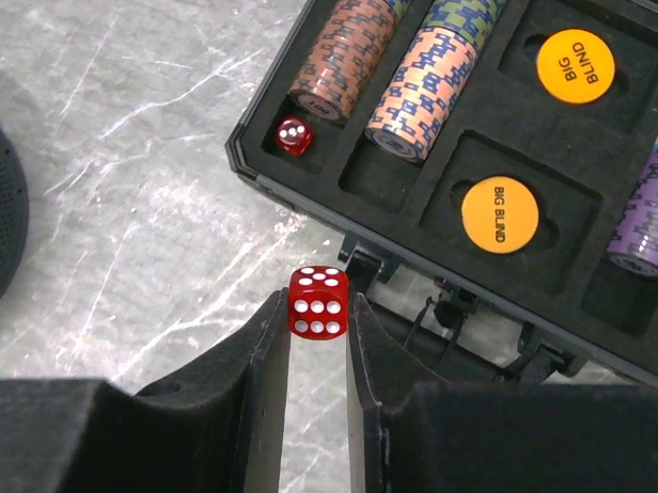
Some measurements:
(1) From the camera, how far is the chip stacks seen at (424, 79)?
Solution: 256 mm
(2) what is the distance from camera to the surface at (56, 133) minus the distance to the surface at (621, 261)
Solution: 62 mm
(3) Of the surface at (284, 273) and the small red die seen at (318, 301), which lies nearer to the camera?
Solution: the small red die seen at (318, 301)
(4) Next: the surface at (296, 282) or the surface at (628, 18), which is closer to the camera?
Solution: the surface at (296, 282)
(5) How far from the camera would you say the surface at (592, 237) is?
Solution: 265 mm
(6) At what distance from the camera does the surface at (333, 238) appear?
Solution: 321 mm
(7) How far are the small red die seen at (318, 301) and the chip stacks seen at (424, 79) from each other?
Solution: 170 mm
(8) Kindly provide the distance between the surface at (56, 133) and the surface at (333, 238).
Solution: 213 mm
